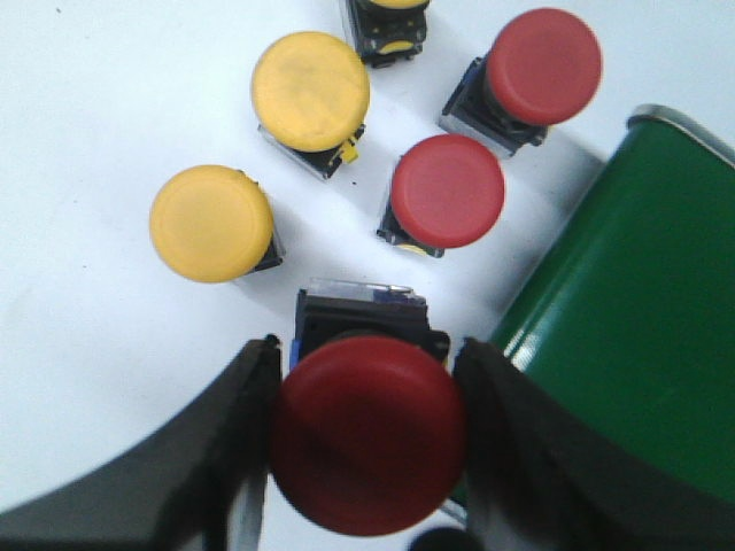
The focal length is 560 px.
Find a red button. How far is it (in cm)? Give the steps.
Position in the image: (369, 429)
Opposite edges: (271, 436), (465, 436)
Size in pixels = 465 - 271 = 194 px
Physical size: about 3.8 cm
Depth = focal length * physical size / size in pixels = 560 * 3.8 / 194 = 11.0 cm
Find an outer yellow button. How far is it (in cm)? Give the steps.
Position in the image: (210, 215)
Opposite edges: (149, 223), (272, 223)
Size in pixels = 272 - 149 = 123 px
Physical size: about 3.8 cm
Depth = focal length * physical size / size in pixels = 560 * 3.8 / 123 = 17.3 cm
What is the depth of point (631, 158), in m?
0.20
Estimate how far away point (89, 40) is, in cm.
24.7
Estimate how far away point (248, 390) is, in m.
0.10
